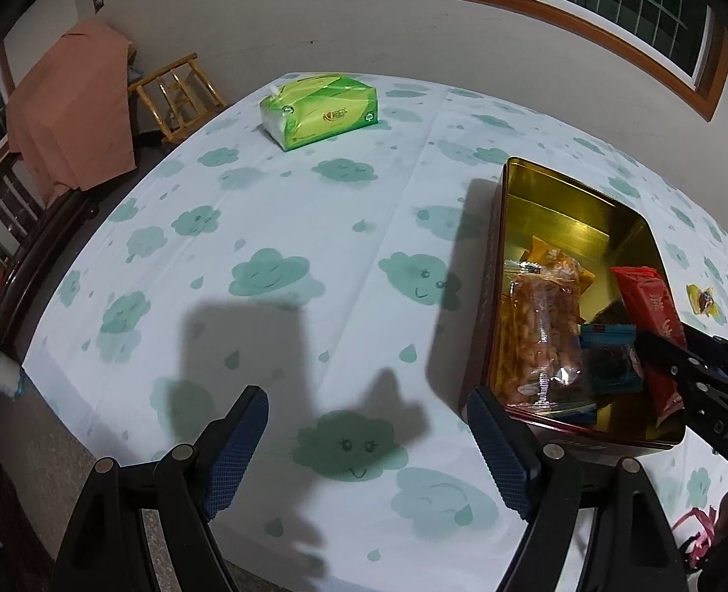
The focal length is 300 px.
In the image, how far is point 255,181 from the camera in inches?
11.91

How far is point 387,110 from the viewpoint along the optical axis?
15.45 inches

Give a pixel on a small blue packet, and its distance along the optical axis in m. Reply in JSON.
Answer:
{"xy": [610, 364], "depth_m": 0.144}

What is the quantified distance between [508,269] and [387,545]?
0.626 ft

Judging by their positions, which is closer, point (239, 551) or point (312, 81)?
point (239, 551)

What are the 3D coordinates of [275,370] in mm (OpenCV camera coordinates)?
(-59, 49, 191)

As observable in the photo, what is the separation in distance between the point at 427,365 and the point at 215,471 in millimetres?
151

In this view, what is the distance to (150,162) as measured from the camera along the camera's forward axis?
1.521 meters

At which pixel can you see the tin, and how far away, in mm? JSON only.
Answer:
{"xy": [517, 182], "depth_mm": 257}

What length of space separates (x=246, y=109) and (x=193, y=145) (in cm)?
12.2

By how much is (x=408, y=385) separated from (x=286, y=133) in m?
0.301

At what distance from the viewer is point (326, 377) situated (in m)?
0.189

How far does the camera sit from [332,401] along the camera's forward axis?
18.0 cm

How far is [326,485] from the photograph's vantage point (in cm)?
15.2

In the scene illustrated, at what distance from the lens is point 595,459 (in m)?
0.144

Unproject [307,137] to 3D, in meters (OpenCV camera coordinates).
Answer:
(-0.068, -0.191, 0.326)

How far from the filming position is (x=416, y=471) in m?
0.155

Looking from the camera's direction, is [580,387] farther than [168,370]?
No

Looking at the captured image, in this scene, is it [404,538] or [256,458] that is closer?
[404,538]
